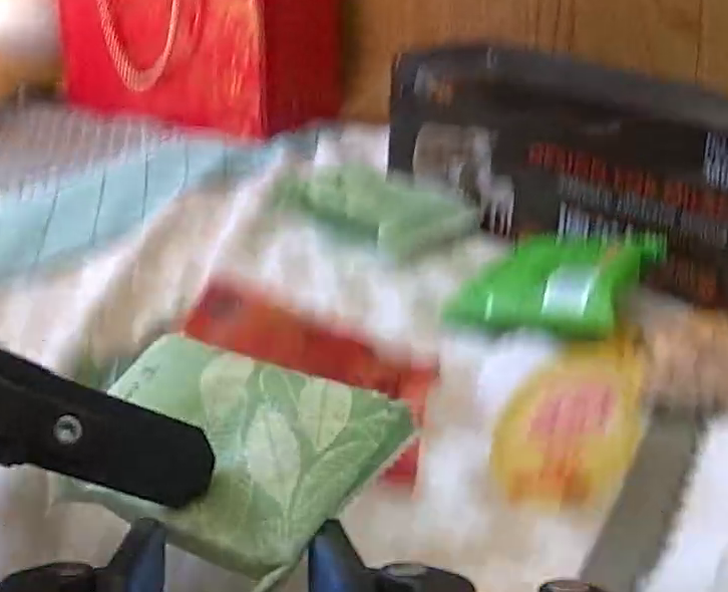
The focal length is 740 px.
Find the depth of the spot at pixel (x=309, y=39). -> 20.7 in
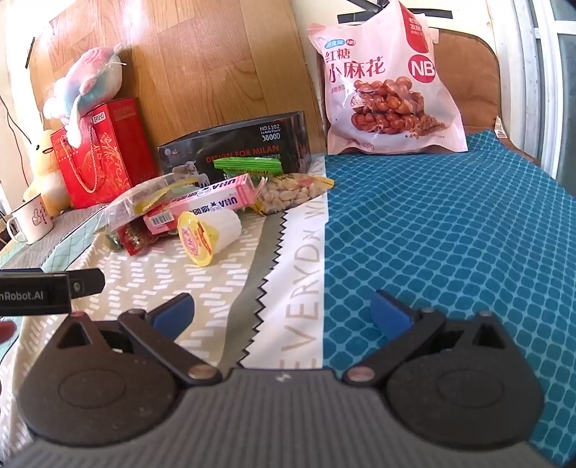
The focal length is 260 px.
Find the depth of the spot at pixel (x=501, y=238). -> 6.1 in
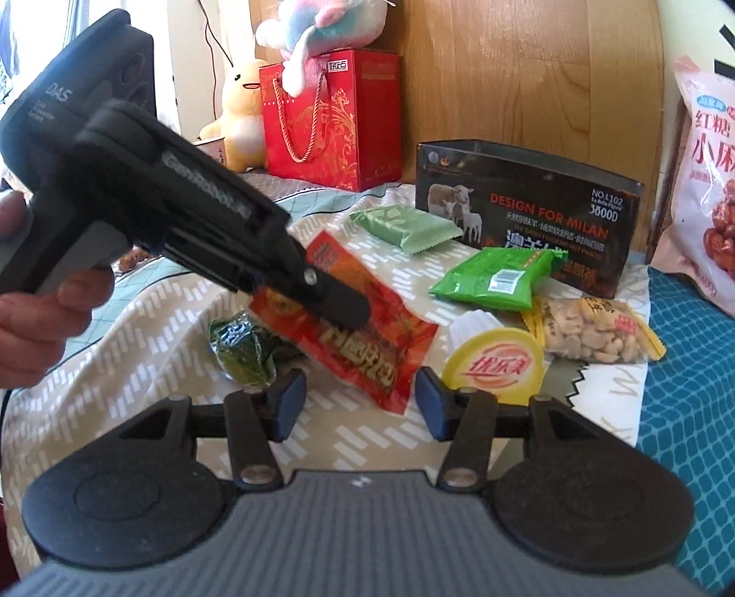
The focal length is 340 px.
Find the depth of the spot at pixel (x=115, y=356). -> 7.0 in
